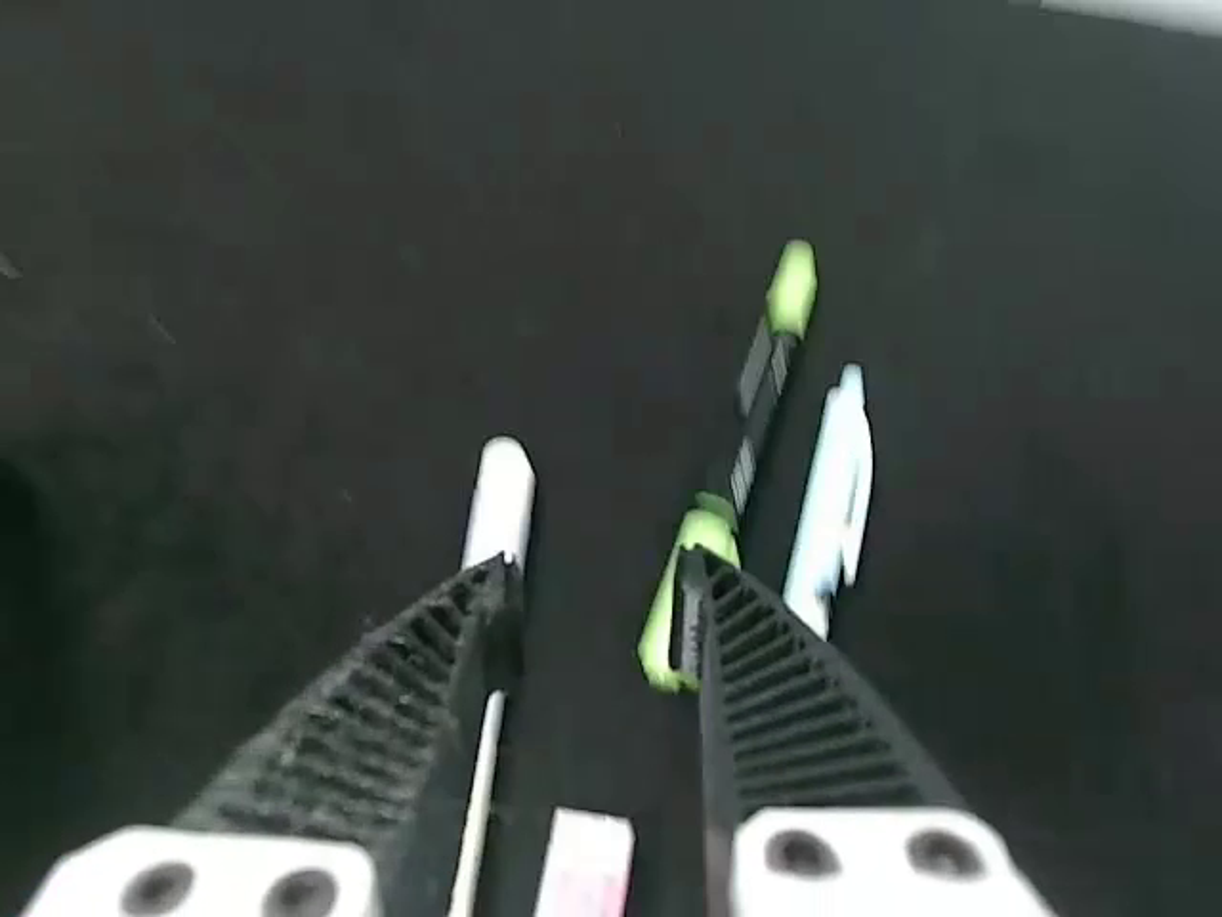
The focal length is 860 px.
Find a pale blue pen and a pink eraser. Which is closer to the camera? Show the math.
Pale blue pen: at (833, 493), depth ~ 23.0 cm
Pink eraser: at (583, 860), depth ~ 18.4 cm
Compare the depths: 18.4 < 23.0
Closer to the camera: pink eraser
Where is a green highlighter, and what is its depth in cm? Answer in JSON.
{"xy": [757, 405], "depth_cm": 24.4}
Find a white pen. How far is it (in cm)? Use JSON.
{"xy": [497, 507], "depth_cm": 22.3}
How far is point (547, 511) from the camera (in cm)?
23.0
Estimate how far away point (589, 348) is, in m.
0.252
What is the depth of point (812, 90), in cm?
30.2
